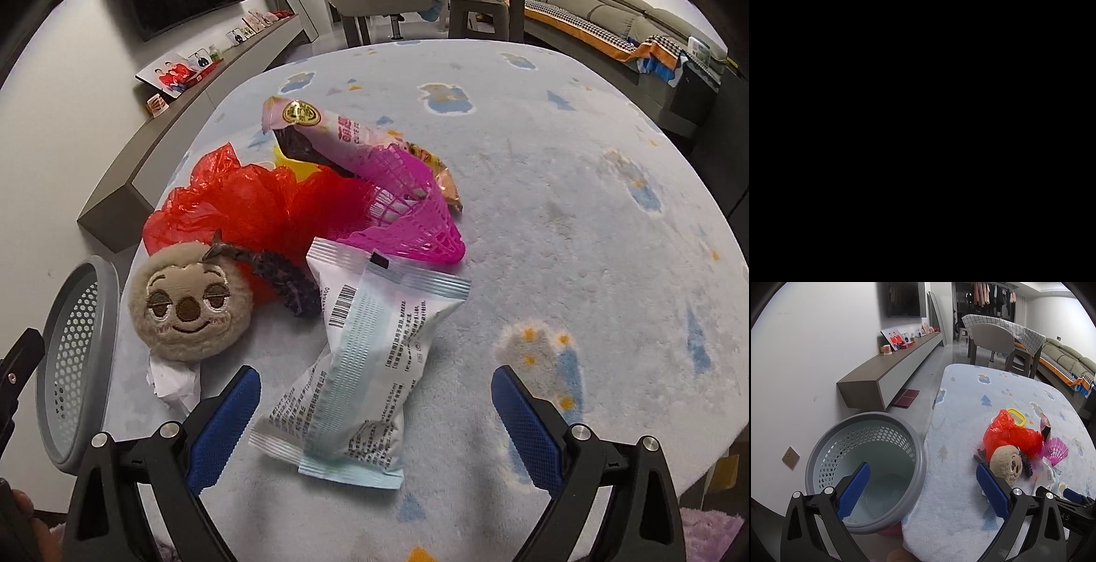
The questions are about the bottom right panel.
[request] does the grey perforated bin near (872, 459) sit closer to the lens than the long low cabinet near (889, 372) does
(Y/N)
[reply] Y
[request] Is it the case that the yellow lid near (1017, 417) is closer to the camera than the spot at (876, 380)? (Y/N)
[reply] Y
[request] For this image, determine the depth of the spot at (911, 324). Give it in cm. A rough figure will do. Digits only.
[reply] 152
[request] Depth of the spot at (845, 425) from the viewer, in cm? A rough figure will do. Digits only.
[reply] 29
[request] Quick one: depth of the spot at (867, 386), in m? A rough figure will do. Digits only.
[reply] 0.64
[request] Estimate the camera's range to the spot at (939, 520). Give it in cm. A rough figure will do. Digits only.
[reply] 15
